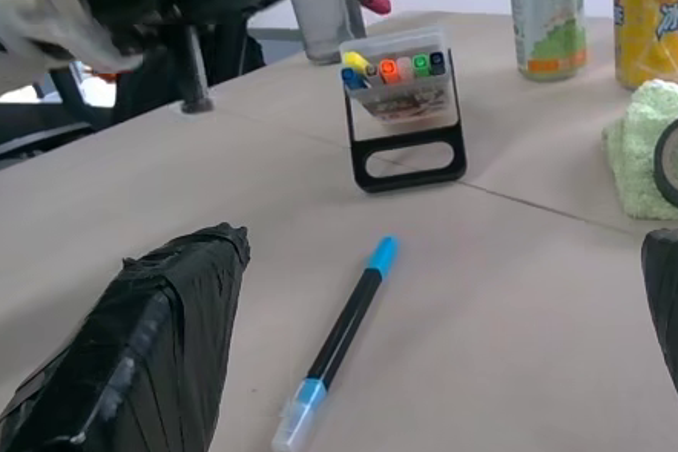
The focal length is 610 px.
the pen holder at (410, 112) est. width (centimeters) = 7.8
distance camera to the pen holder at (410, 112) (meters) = 0.417
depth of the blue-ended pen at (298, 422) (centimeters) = 24.2
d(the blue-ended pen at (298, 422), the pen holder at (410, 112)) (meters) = 0.235
